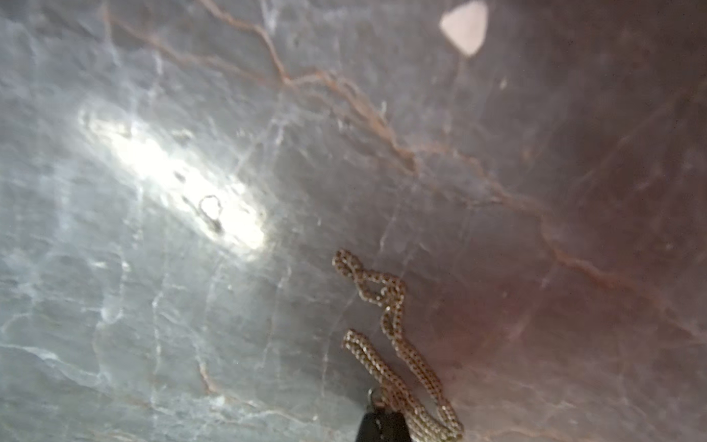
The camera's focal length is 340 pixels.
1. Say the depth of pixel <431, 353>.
9.3 cm
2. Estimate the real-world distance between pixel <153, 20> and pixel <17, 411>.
10.5 cm
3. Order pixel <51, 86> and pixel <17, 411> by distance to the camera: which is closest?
Pixel <51, 86>
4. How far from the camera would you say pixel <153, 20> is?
6.7 cm
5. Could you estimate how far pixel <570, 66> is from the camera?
6.8 cm
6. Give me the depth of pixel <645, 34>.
6.6 cm
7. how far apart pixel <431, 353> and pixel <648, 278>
6.1 cm
